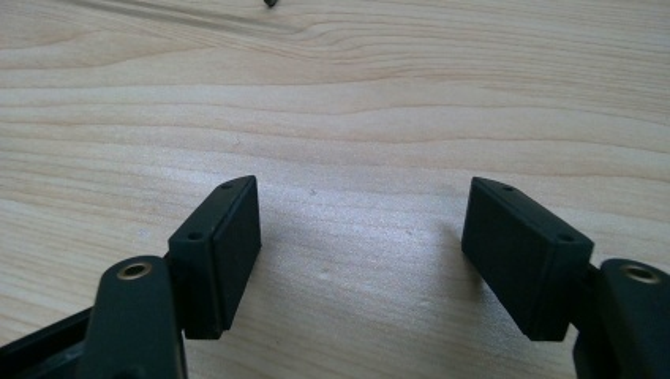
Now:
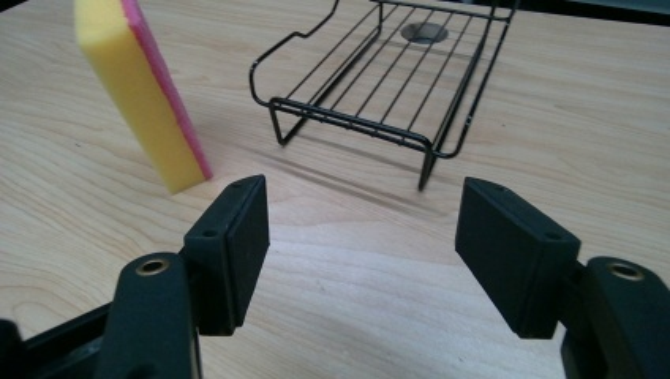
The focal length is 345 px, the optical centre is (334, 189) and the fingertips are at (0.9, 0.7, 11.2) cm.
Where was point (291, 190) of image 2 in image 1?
[83, 25]
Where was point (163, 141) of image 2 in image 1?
out of view
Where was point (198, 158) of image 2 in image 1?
out of view
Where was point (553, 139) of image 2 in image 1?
out of view
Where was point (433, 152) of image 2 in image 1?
out of view
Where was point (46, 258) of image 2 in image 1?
out of view
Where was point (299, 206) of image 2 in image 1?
[95, 43]
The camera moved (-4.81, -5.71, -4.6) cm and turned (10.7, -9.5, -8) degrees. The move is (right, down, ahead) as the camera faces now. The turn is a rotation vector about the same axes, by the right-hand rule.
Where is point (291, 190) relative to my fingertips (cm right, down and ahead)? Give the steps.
Same point in image 1: (83, 25)
Lens distortion: small
Corrected for the turn = (83, 25) rotated by (-10.7, 9.5, 8) degrees = (192, 85)
Shift in y = 85 − 190 = -105 px
Pixels from centre = 85 − 189 = -104 px
Depth = (focal length × move down − pixels from centre × move ahead) ÷ shift = (345 × (-5.71) − (-104) × (-4.6)) ÷ (-105) = (-1969.95 − 478.4) ÷ (-105) = -2448.35 ÷ (-105) = 23.3 cm
Right of the camera = (x − centre x) × depth ÷ focal length = (291 − 334) × 23.3 ÷ 345 = -2.9 cm
Down from the camera = (y − centre y) × depth ÷ focal length = (190 − 189) × 23.3 ÷ 345 = 0.1 cm
From the fingertips = (right, down, depth) − fingertips = (-2.9, 0.1, 23.3) − (0.9, 0.7, 11.2) = (-3.8, -0.6, 12.1) cm
If I closed now, would that point be between the fingertips? no
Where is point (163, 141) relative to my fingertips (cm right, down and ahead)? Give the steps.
Same point in image 1: out of view, so can't triangulate
Depth ≈ 20.4 cm
Right of the camera = (x − centre x) × depth ÷ focal length = (163 − 334) × 20.4 ÷ 345 = -10.1 cm
Down from the camera = (y − centre y) × depth ÷ focal length = (141 − 189) × 20.4 ÷ 345 = -2.8 cm
From the fingertips = (right, down, depth) − fingertips = (-10.1, -2.8, 20.4) − (0.9, 0.7, 11.2) = (-11.0, -3.5, 9.2) cm
If I closed now, would that point be between the fingertips? no
